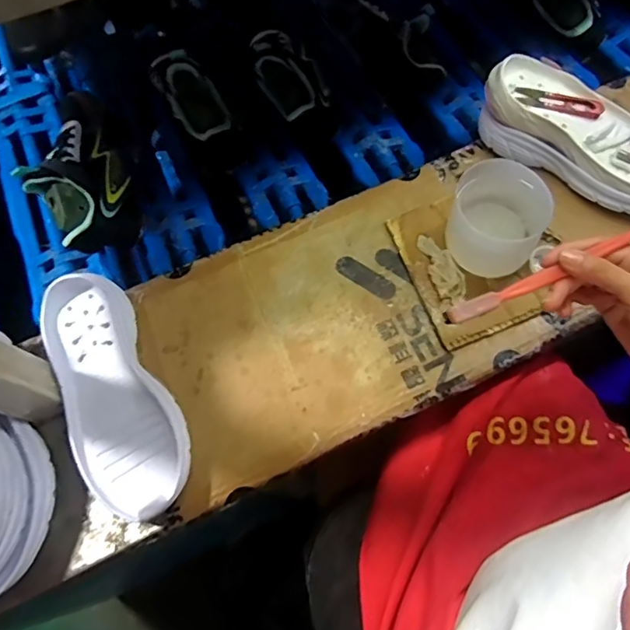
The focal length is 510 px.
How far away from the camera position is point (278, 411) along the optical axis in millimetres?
513

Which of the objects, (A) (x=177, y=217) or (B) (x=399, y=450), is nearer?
(B) (x=399, y=450)

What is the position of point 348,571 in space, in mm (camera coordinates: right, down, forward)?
(36, 260, 550)

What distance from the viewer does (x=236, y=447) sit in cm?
50.7

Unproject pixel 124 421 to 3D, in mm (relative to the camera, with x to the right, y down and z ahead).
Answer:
(-178, 99, 513)

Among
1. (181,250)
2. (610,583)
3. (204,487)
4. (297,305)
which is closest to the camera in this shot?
(610,583)

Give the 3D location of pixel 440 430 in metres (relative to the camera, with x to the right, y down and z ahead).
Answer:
(0.134, 0.121, 0.549)

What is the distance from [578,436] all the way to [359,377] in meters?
0.23

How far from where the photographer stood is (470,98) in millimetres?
674

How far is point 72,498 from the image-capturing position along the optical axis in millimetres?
504

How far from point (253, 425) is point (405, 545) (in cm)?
18.5

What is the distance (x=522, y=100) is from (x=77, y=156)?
1.732 ft

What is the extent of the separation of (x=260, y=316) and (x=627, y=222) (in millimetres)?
413

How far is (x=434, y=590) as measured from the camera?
46.0 cm

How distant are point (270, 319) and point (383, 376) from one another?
0.433 ft

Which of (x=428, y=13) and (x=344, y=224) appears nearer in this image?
(x=344, y=224)

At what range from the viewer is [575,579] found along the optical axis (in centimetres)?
26.3

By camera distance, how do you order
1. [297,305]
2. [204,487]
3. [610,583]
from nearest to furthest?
[610,583], [204,487], [297,305]

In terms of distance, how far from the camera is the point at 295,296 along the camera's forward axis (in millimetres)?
556

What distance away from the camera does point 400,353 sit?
1.717ft

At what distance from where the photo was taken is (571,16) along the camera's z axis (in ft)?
2.16

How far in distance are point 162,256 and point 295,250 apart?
0.17 metres

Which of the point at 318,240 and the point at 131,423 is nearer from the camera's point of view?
the point at 131,423
